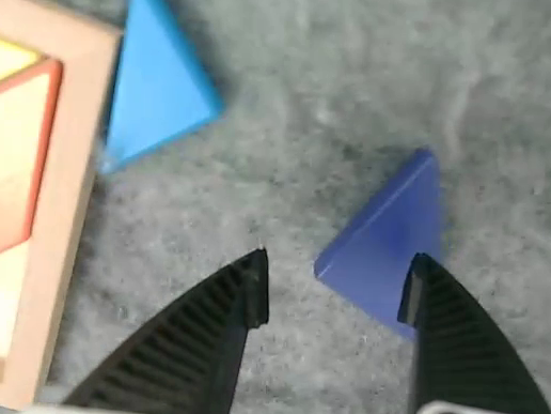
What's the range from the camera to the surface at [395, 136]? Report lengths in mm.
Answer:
That's 121 millimeters.
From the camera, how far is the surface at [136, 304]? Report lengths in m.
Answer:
I'd say 0.148 meters.
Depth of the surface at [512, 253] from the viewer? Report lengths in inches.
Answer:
I'd say 5.3 inches.
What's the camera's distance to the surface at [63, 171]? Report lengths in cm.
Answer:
Estimated at 11.9 centimeters.
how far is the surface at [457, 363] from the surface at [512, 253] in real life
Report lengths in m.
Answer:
0.059 meters
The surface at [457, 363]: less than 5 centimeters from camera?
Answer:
No
